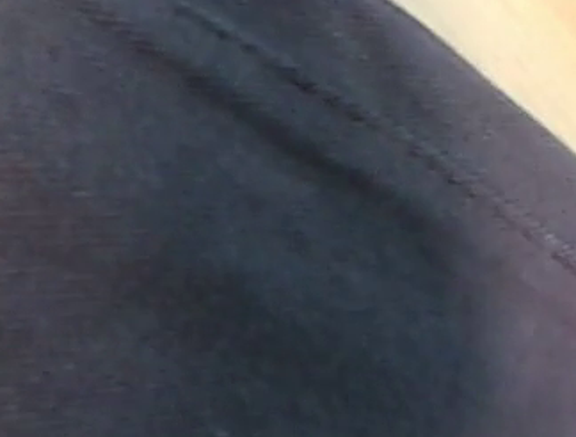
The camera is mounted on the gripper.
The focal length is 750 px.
more remote of the spot at pixel column 436, row 39 and the spot at pixel column 312, row 297:
The spot at pixel column 436, row 39.
measured depth of the spot at pixel column 498, row 352:
141 millimeters.
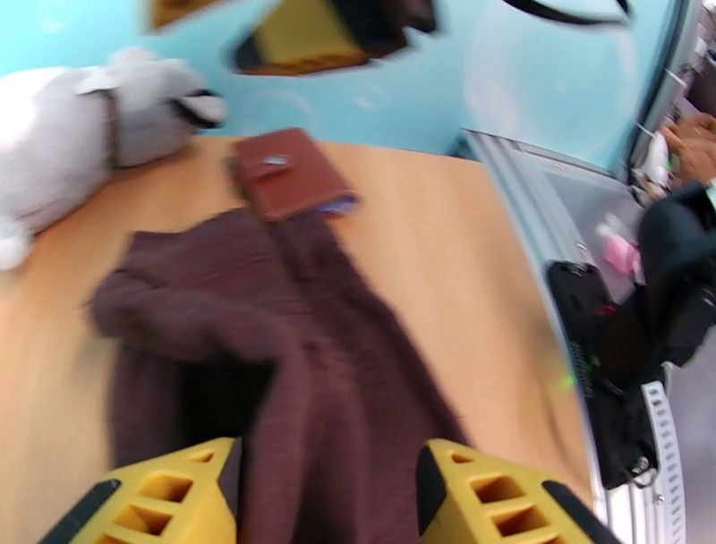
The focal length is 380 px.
more remote of the spot at pixel column 487, row 464 and the spot at pixel column 91, row 94:
The spot at pixel column 91, row 94.
measured depth of the spot at pixel column 211, row 205:
279 millimeters.
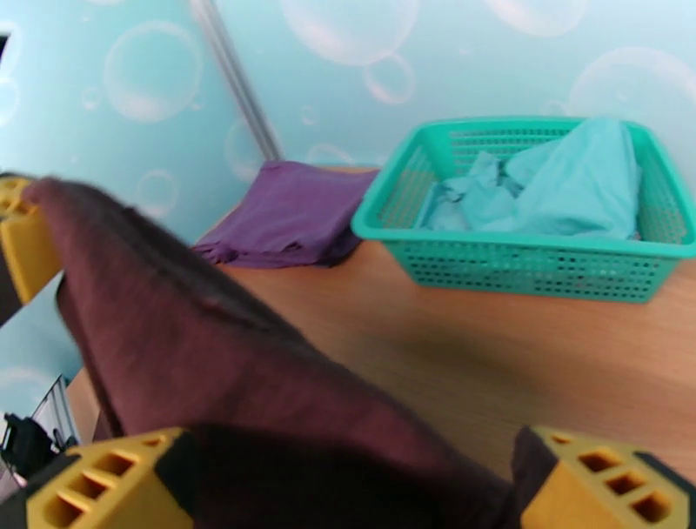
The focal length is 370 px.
more remote of the spot at pixel column 135, row 63 and the spot at pixel column 182, row 388:
The spot at pixel column 135, row 63.
measured depth of the spot at pixel column 197, row 108:
698 millimeters.
